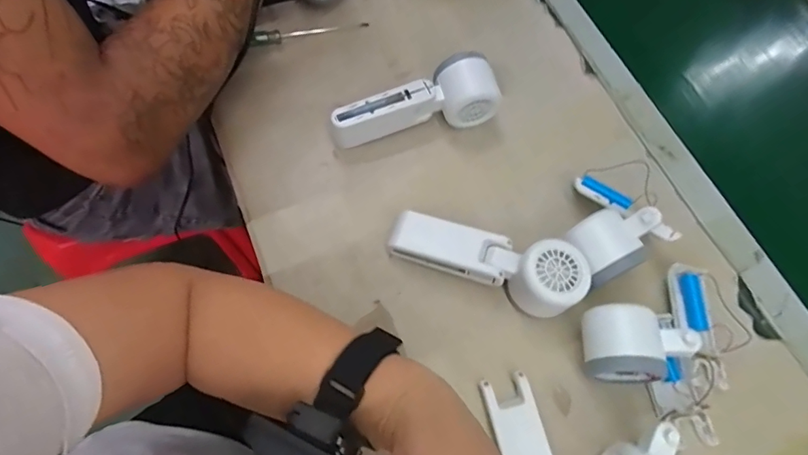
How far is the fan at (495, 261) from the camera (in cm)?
40.1
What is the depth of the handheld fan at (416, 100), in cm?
45.2
